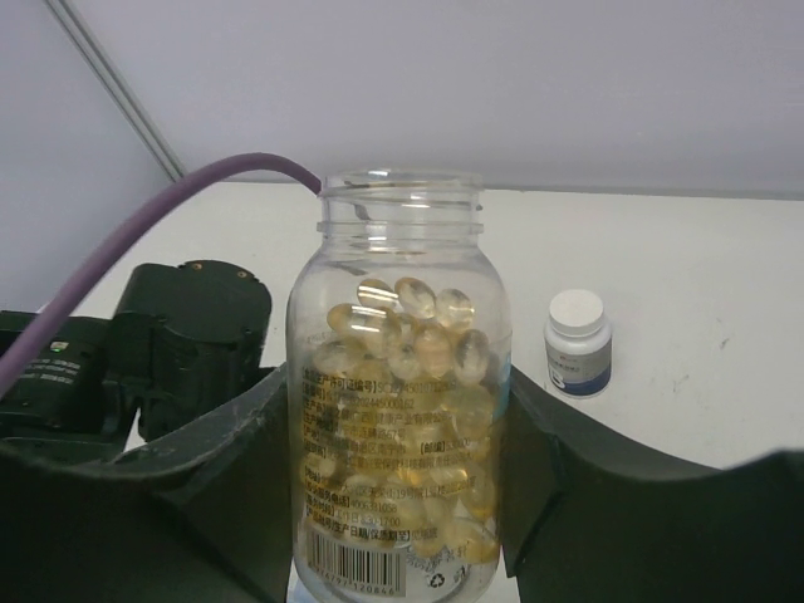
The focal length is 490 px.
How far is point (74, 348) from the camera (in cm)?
25.5
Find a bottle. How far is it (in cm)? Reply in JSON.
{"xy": [400, 317], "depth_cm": 9.2}
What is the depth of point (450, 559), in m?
0.09
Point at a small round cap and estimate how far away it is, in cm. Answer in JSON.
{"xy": [575, 308], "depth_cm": 36.2}
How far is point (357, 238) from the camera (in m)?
0.10
